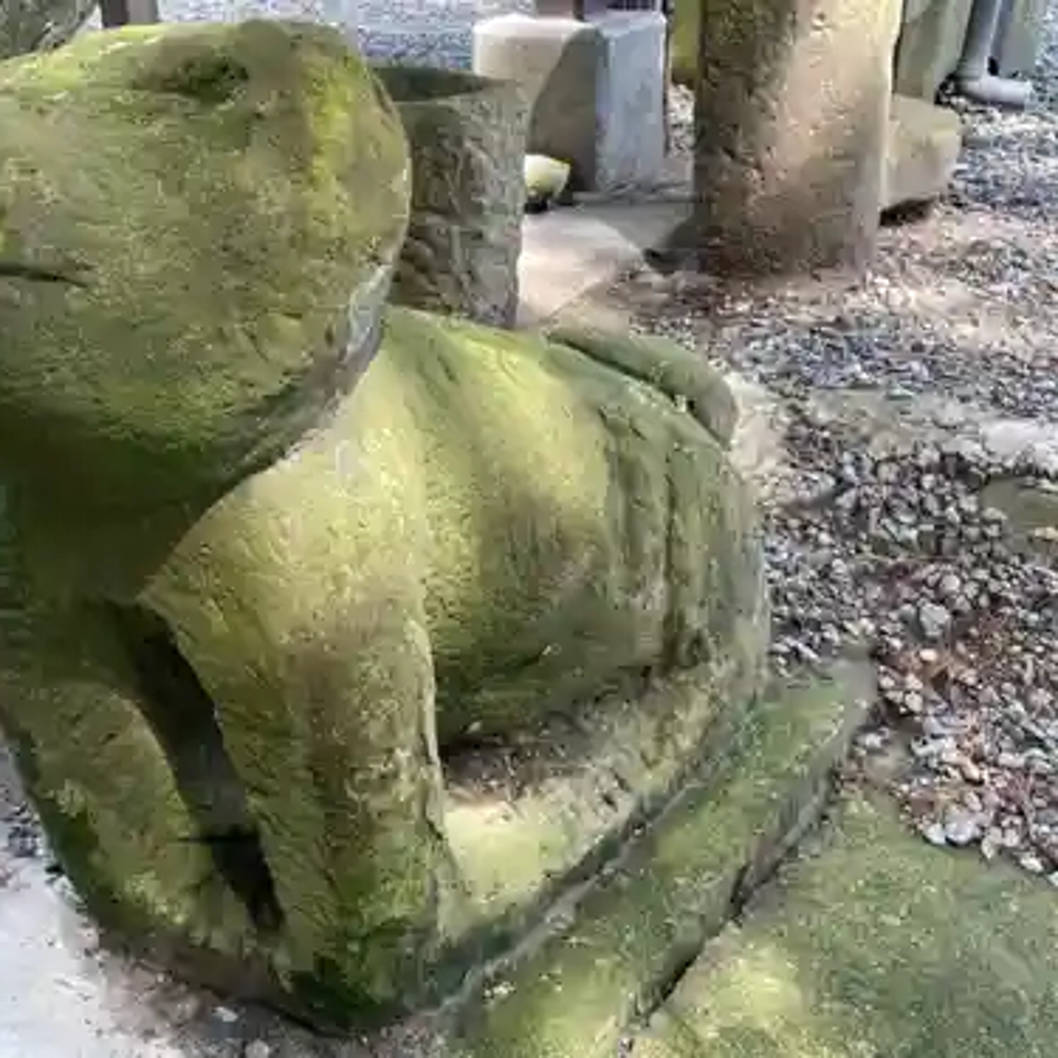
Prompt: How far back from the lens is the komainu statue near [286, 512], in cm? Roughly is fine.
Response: 139cm

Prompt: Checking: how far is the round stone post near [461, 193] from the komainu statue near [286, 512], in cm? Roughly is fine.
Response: 133cm

